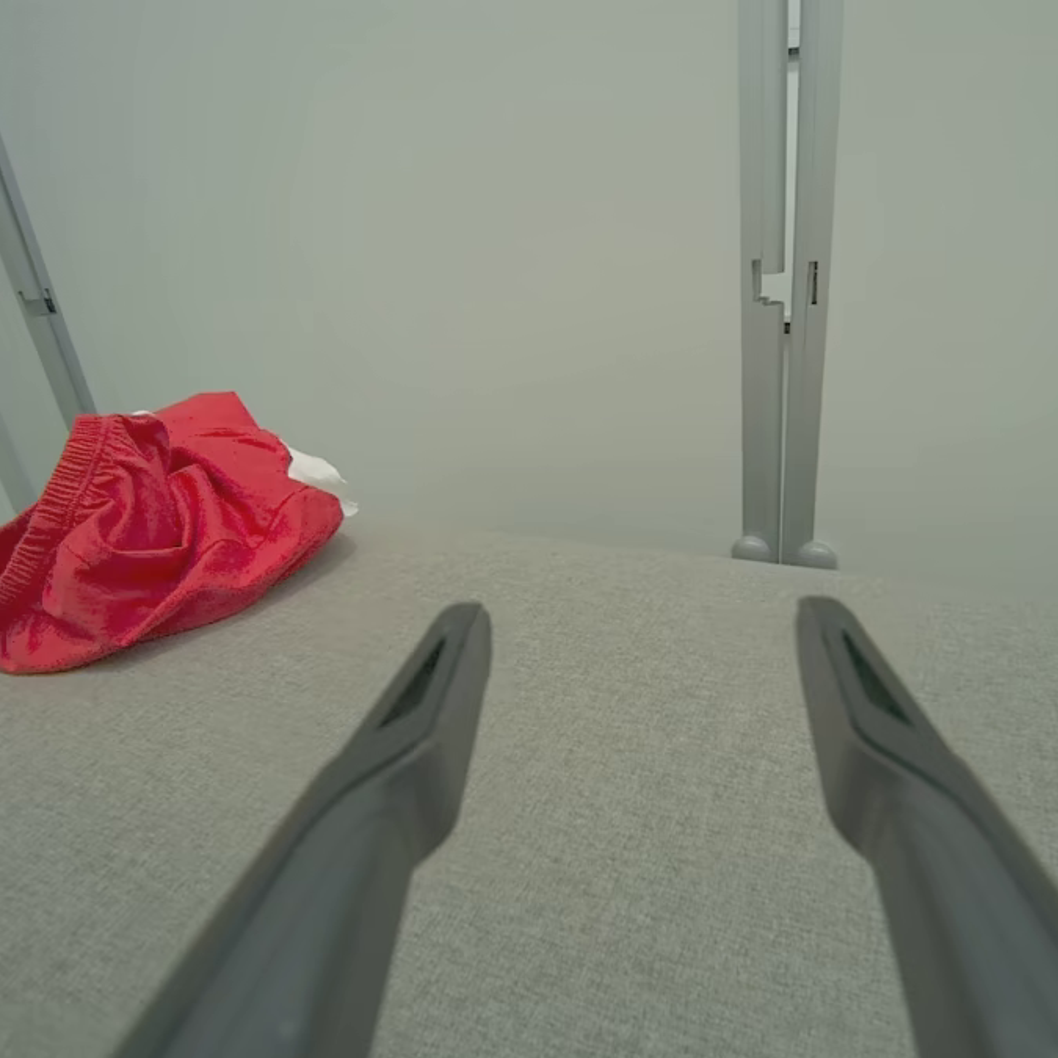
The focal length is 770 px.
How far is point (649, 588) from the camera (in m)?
0.436
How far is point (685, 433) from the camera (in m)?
0.766
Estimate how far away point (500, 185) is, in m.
0.731
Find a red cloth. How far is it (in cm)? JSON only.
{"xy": [171, 522], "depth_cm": 43.2}
